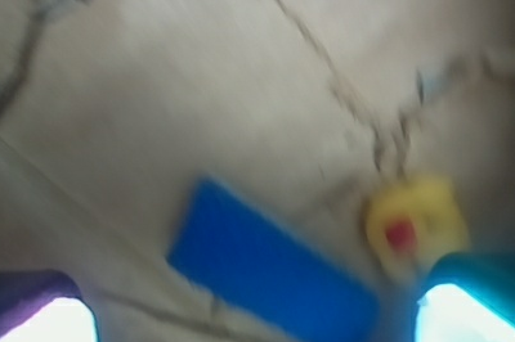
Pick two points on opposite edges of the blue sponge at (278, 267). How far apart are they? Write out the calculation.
True span ≈ 2.6 cm
Opposite edges: (251, 312), (295, 241)
Apparent span = √((295 − 251)² + (312 − 241)²) = 84 px
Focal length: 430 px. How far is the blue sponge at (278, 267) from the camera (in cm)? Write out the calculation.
Depth = focal length × true span / apparent span = 430 × 2.6 / 84 = 13.3 cm
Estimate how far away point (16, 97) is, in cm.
13.1
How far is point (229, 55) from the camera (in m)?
0.14
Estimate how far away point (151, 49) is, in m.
0.13
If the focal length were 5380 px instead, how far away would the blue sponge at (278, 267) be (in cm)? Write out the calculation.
Depth = focal length × true span / apparent span = 5380 × 2.6 / 84 = 166.5 cm
